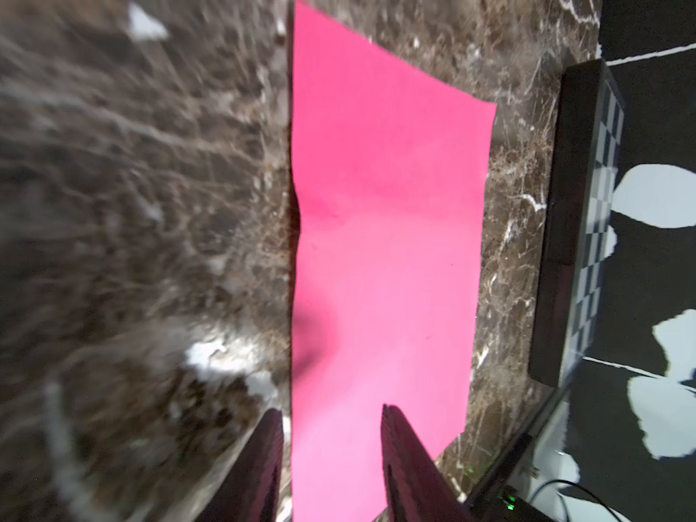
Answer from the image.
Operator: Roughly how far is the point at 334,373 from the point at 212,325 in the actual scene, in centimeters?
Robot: 5.7 cm
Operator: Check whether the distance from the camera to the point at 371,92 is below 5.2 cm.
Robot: no
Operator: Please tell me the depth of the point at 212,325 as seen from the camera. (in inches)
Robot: 3.3 in
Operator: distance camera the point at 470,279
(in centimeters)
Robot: 20.0 cm
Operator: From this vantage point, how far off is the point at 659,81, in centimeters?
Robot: 39.5 cm
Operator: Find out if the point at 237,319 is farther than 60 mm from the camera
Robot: yes
